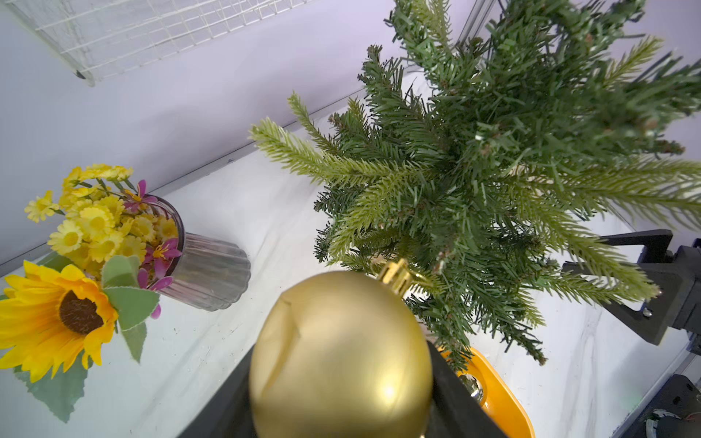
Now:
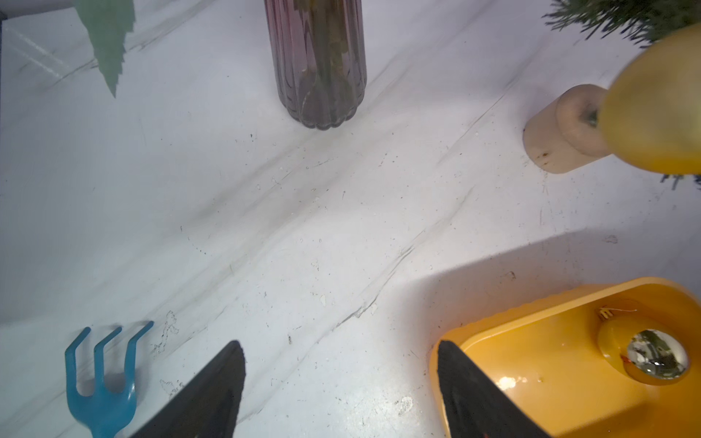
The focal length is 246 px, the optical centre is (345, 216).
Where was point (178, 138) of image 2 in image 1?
[115, 355]
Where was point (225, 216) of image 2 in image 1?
[166, 405]
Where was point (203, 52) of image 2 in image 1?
hidden
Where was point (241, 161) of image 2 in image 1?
[171, 354]
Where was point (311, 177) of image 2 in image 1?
[228, 345]
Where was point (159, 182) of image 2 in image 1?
[105, 399]
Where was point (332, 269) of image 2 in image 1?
hidden
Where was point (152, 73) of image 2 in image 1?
hidden
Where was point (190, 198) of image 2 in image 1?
[134, 401]
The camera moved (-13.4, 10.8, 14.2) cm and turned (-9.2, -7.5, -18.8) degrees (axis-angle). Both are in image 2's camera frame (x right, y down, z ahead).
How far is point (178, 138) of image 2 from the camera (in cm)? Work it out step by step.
Same point in image 1: (115, 355)
Lens distortion: small, but non-square pixels can throw off triangulation
Depth ≈ 29.9 cm
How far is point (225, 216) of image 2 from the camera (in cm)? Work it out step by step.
Same point in image 1: (166, 405)
Lens distortion: small, but non-square pixels can throw off triangulation
Depth ≈ 28.4 cm
